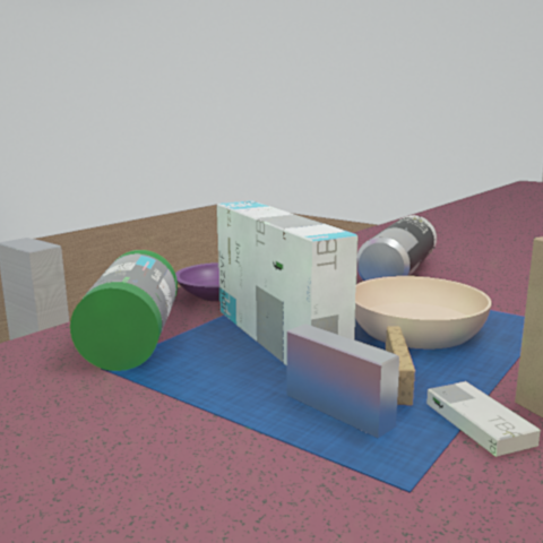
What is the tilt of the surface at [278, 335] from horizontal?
90°

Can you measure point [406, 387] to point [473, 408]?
1.6 inches

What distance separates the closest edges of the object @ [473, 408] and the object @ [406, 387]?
0.3 inches

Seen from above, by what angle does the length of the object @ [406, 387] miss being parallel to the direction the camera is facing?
5°

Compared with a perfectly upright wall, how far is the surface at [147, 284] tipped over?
51°

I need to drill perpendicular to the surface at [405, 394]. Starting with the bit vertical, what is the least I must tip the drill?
90°

